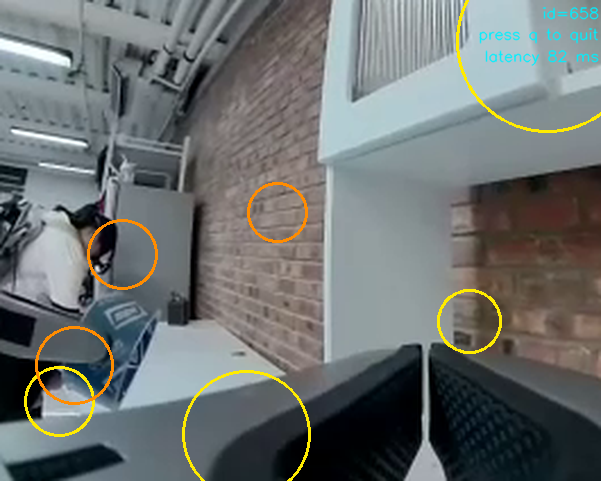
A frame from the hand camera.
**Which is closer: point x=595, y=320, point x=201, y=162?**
point x=595, y=320

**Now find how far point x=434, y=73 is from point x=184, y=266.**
8ft

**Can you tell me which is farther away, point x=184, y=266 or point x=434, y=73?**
point x=184, y=266

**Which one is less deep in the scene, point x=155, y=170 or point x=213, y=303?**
point x=213, y=303

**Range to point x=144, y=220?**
8ft

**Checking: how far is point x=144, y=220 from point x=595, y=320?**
8ft

